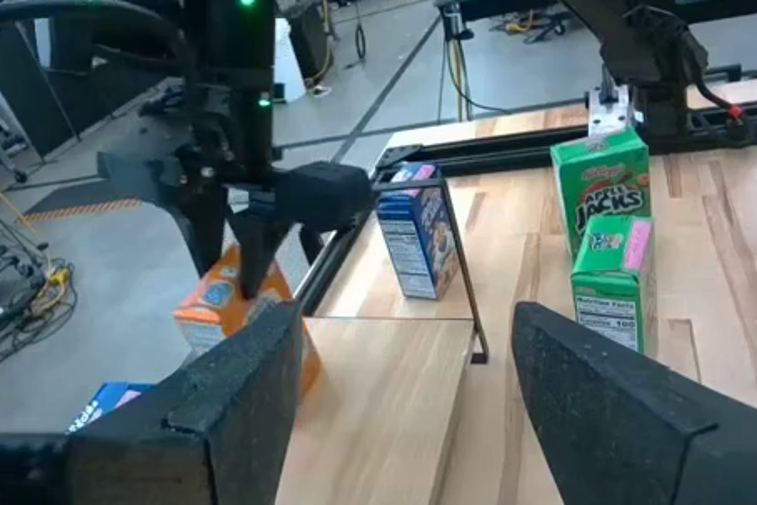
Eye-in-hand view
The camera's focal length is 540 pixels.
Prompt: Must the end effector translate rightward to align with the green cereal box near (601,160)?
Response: Yes

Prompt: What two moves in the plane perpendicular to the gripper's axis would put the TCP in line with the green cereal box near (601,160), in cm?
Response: Right by 19.3 centimetres, down by 4.5 centimetres

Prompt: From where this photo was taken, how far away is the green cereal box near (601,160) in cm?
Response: 45.7 centimetres

